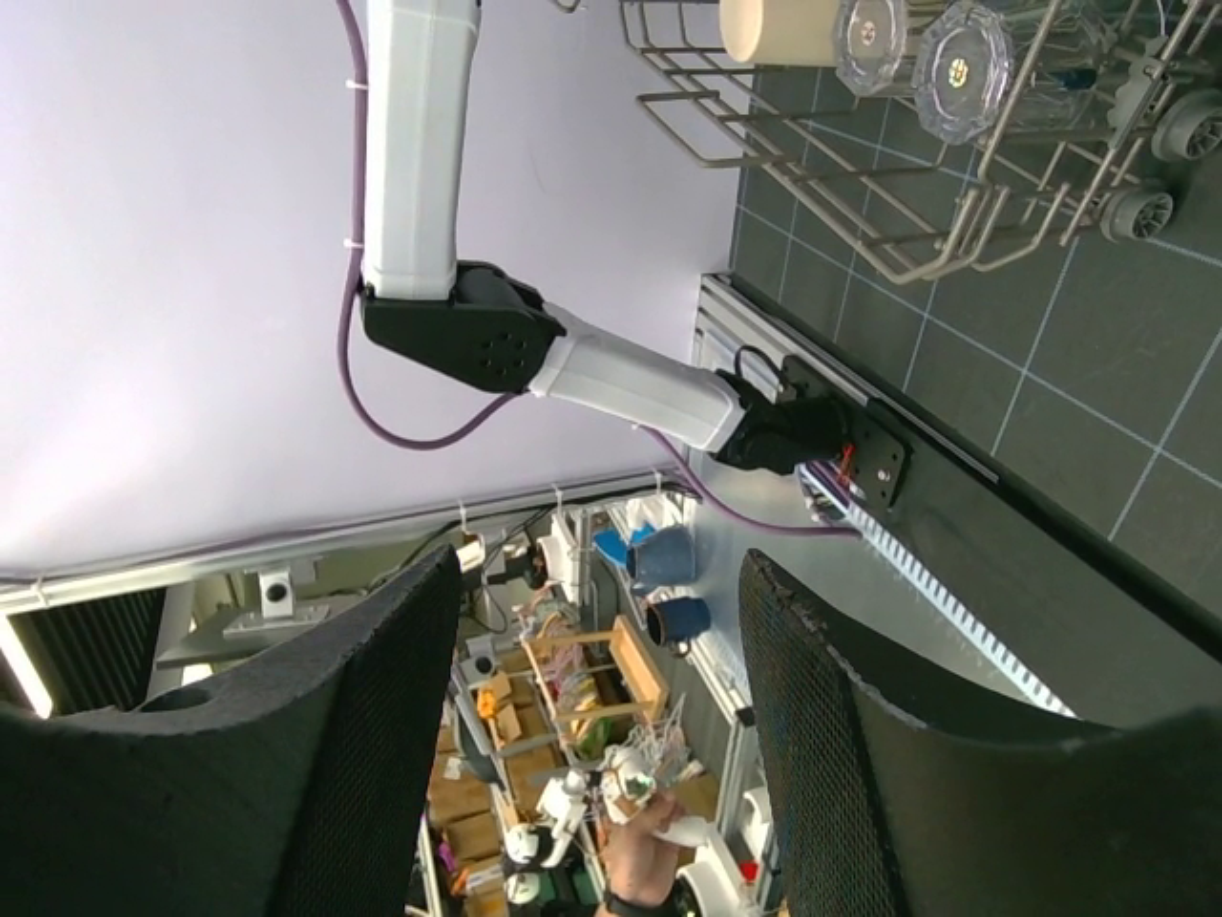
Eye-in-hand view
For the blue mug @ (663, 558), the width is 10.4 cm.
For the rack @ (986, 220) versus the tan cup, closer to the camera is the rack.
